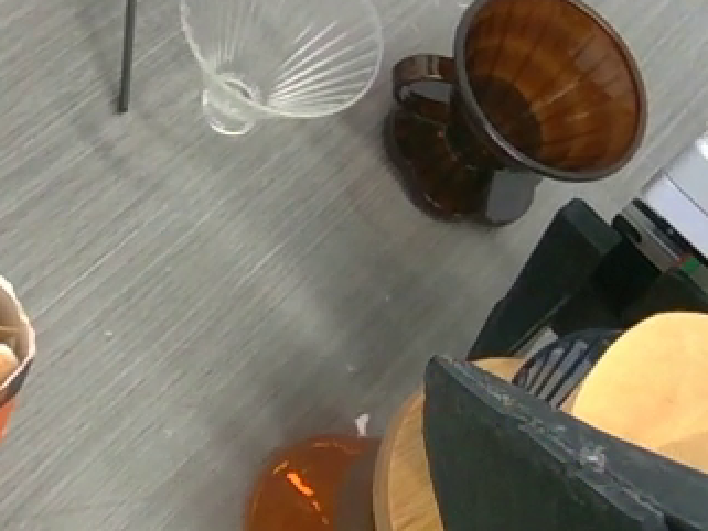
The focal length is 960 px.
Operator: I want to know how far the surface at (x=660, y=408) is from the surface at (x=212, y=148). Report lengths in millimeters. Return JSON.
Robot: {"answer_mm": 281}
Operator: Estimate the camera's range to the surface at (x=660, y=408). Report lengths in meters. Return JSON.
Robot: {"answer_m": 0.267}
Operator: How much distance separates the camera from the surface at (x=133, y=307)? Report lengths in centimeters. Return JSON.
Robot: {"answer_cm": 43.9}
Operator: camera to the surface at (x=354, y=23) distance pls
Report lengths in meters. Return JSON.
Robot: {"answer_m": 0.457}
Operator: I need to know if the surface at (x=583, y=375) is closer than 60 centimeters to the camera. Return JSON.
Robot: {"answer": true}
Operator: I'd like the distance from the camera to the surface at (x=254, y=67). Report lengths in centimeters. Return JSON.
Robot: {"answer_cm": 50.1}
